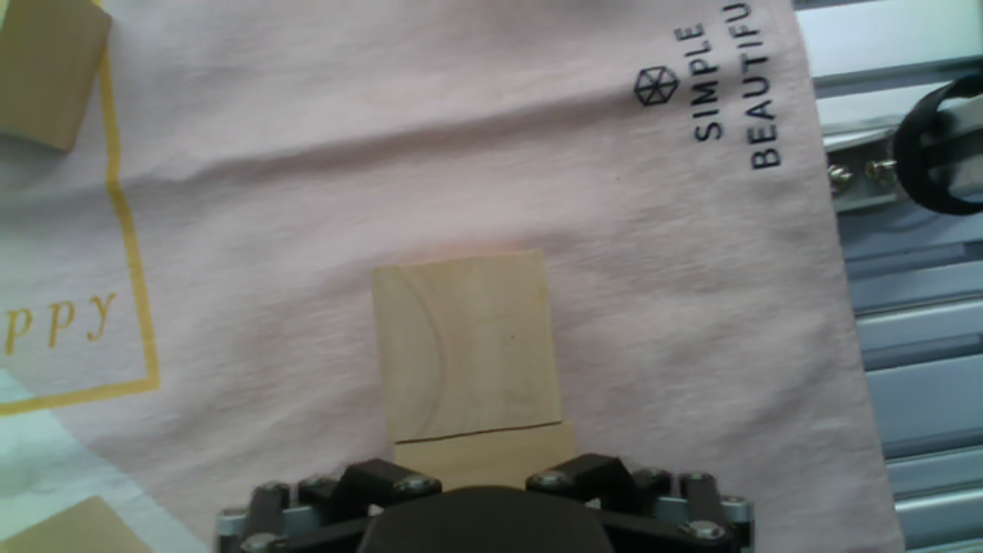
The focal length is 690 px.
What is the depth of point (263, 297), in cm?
29.1
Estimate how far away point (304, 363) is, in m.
0.290
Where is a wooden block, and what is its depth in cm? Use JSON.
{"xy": [463, 307], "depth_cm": 23.5}
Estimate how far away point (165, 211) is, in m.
0.291
